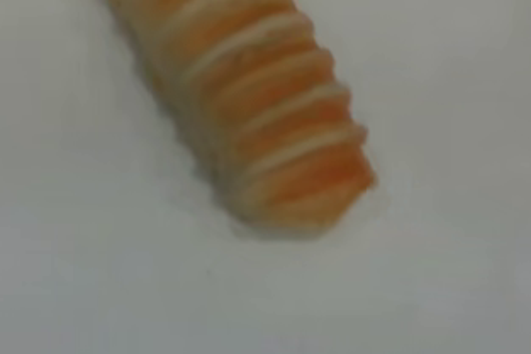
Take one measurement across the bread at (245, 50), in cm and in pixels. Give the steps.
Actual size ≈ 5.5 cm
Edge pixels: (163, 97), (306, 16)
Size in the image = √((306 − 163)² + (97 − 16)²) = 164 px
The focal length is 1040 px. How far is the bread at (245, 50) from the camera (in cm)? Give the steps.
Distance from the camera = focal length × actual size / size in the image = 1040 × 5.5 / 164 = 34.9 cm
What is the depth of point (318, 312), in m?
0.361
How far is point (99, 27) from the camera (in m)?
0.373
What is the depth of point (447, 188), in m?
0.387
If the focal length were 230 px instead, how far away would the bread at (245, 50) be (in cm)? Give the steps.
Distance from the camera = focal length × actual size / size in the image = 230 × 5.5 / 164 = 7.7 cm
